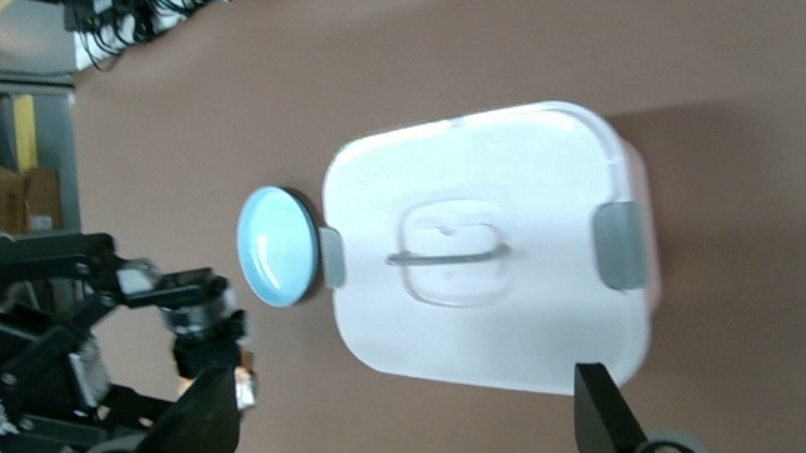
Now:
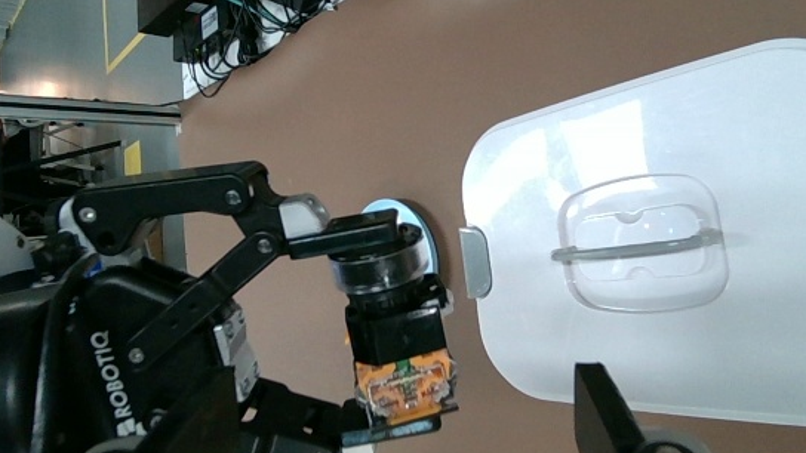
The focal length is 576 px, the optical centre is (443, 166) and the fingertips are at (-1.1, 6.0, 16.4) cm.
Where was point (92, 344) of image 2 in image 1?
out of view
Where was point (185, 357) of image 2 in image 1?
[49, 378]
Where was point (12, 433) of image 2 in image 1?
out of view
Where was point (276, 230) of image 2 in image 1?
[115, 289]
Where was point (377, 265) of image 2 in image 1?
[191, 314]
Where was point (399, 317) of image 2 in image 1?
[208, 347]
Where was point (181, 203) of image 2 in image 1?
[41, 272]
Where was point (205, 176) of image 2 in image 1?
[58, 254]
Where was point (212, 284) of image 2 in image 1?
[68, 329]
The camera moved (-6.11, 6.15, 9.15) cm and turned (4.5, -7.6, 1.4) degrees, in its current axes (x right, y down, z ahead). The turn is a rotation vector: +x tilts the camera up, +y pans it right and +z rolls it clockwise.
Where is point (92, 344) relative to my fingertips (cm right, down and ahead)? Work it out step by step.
Match in image 1: out of view, so can't triangulate
Estimated depth ~ 19.1 cm
Right of the camera ~ -11.8 cm
Down from the camera ~ 6.0 cm
From the fingertips = (right, down, depth) - fingertips = (-11.8, 6.0, 19.1) - (-1.1, 6.0, 16.4) = (-10.7, 0.0, 2.7) cm
Between the fingers? no
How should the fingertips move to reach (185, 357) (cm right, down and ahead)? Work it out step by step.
Match in image 1: (49, 378)
Lens distortion: small
Without the rotation = (49, 378) rotated by (-4.5, 7.6, -1.4) degrees = (148, 421)
Parallax in y = 421 - 357 = 64 px
Pixels from centre = 421 - 166 = 255 px
Depth = (focal length * move down - pixels from centre * move ahead) / parallax = (576 * 6.15 - 255 * 9.15) / 64 = (3542.4 - 2333.25) / 64 = 1209.15 / 64 = 18.9 cm
Right of the camera = (x - centre x) * depth / focal length = (185 - 443) * 18.9 / 576 = -8.5 cm
Down from the camera = (y - centre y) * depth / focal length = (357 - 166) * 18.9 / 576 = 6.3 cm
From the fingertips = (right, down, depth) - fingertips = (-8.5, 6.3, 18.9) - (-1.1, 6.0, 16.4) = (-7.4, 0.3, 2.5) cm
Between the fingers? no
